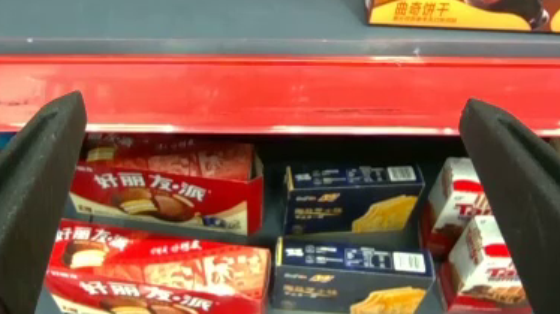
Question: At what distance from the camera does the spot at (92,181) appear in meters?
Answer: 0.585 meters

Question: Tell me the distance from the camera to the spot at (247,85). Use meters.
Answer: 0.251 meters

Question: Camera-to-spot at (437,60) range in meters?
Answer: 0.249 meters

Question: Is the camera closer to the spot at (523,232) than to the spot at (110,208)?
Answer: yes

